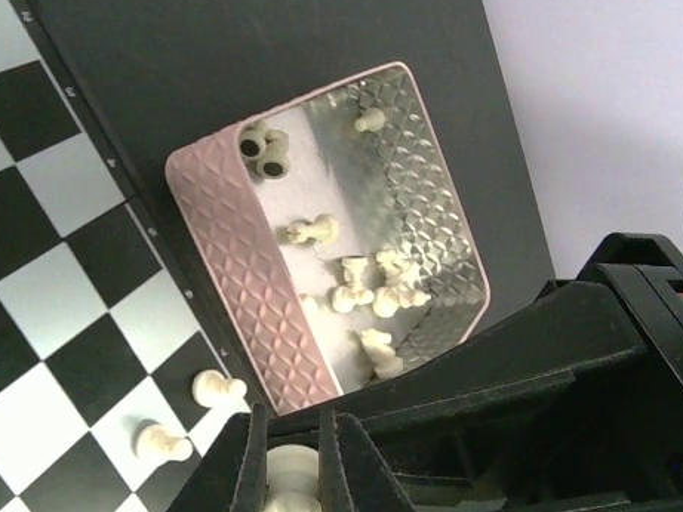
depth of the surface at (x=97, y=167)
approx. 22.5 centimeters
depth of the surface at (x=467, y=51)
approx. 56.2 centimeters
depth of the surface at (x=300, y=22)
approx. 36.7 centimeters
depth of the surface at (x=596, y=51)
approx. 61.5 centimeters
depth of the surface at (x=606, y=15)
approx. 60.2 centimeters
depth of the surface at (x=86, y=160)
approx. 22.1 centimeters
